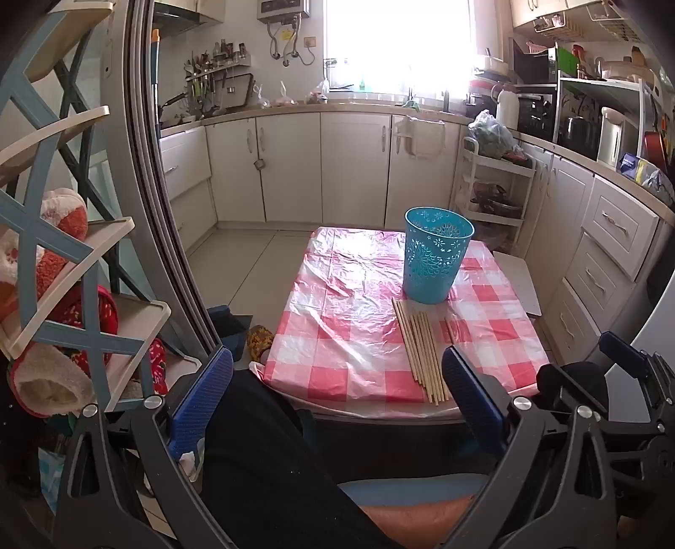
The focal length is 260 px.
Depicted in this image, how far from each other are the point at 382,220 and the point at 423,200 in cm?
27.8

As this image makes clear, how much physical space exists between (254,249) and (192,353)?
100.6 centimetres

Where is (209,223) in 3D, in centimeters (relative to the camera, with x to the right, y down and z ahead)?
(-84.3, -34.3, 157.3)

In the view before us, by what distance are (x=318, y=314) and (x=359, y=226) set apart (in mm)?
1156

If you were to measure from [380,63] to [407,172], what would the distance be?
967mm

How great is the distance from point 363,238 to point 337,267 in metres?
0.151

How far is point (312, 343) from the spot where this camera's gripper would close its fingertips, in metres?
0.299

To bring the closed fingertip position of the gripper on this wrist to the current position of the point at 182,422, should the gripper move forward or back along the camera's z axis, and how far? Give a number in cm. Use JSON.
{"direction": "back", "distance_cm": 6.7}

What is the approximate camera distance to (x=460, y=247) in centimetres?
40.8

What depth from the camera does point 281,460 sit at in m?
0.234

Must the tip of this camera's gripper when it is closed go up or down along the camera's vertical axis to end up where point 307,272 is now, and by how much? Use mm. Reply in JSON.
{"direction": "up", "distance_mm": 40}

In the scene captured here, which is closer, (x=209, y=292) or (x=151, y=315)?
(x=151, y=315)

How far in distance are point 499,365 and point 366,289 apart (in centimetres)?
30.4

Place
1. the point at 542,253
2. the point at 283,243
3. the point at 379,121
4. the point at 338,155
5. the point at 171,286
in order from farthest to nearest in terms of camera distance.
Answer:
the point at 283,243
the point at 338,155
the point at 379,121
the point at 542,253
the point at 171,286

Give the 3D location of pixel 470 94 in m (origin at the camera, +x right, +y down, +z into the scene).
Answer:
(0.935, -1.248, 1.299)

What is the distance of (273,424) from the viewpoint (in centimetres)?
27.9

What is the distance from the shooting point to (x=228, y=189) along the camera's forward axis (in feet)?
4.920

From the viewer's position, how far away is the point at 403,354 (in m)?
0.398

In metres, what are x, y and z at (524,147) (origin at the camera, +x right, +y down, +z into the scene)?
(1.018, -0.684, 1.000)

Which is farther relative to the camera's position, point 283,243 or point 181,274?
point 283,243

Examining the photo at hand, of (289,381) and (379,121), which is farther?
(379,121)

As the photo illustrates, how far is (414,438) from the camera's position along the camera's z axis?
2.092ft

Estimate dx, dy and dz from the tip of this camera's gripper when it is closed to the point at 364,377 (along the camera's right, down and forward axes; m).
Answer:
(0.043, 0.117, 0.232)

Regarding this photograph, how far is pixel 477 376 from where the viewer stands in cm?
8.2

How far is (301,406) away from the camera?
1.145 feet

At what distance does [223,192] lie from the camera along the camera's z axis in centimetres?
151.2

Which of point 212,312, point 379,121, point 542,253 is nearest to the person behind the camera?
point 212,312
